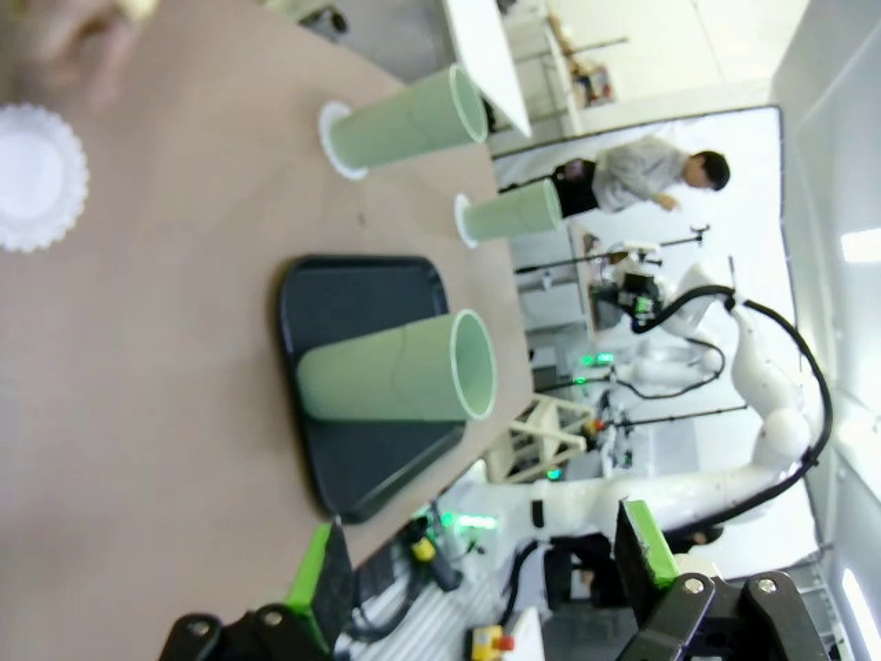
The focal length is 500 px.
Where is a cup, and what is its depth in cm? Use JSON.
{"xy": [430, 368], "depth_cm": 36.2}
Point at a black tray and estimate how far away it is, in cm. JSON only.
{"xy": [335, 299], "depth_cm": 50.3}
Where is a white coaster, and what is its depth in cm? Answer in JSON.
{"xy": [44, 171], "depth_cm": 23.1}
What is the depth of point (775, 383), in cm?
87.5
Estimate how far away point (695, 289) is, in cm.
97.3
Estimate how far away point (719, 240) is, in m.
3.089
